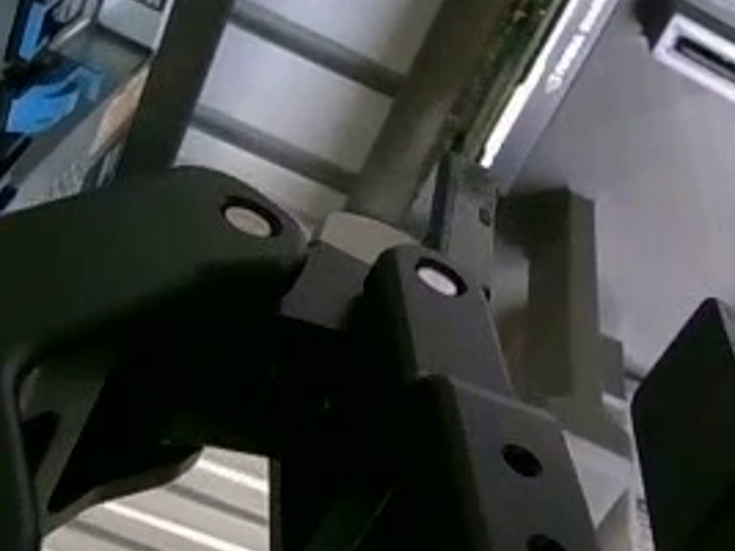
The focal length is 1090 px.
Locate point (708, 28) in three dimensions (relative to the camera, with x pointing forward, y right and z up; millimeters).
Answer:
(309, 99, 72)

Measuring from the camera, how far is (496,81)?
0.287 metres

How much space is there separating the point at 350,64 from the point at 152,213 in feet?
0.854

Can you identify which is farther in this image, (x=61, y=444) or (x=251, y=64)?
(x=251, y=64)

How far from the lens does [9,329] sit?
0.086 meters

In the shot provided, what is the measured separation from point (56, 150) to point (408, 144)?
0.391 feet

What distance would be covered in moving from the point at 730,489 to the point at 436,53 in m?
0.245

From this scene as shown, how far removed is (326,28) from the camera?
354 mm

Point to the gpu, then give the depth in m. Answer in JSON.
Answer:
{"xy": [562, 4], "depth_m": 0.261}

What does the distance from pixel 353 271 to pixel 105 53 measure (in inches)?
9.09

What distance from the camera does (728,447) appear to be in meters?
0.124

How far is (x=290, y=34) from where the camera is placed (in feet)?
1.172

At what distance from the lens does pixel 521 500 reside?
0.081 meters

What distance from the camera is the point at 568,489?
85 millimetres

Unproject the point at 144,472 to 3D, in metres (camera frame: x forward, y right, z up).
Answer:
(0.110, -0.021, -0.019)

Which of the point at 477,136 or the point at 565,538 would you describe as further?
the point at 477,136

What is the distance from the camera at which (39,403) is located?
89mm

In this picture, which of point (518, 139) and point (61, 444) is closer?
point (61, 444)
